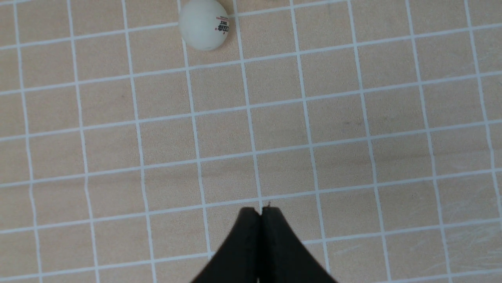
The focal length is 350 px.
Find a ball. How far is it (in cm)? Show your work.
Position in the image: (202, 22)
Opposite edges: (178, 25), (228, 25)
Size in pixels = 228 − 178 = 50 px
True size ≈ 3.9 cm
Depth = focal length × true size / size in pixels = 350 × 3.9 / 50 = 27.3 cm
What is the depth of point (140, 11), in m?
0.308
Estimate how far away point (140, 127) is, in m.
0.302
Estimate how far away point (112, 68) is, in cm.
30.6
